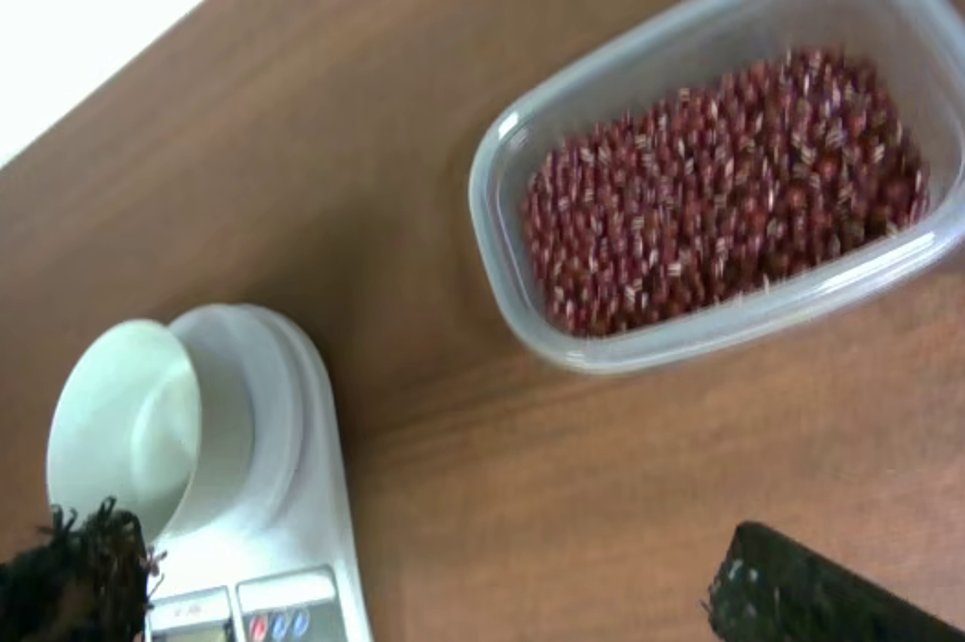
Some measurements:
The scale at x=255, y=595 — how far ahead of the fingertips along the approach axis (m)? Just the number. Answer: 0.157
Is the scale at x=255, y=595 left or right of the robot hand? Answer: left
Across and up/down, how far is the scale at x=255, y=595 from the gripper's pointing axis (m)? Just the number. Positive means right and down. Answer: -0.100, 0.190
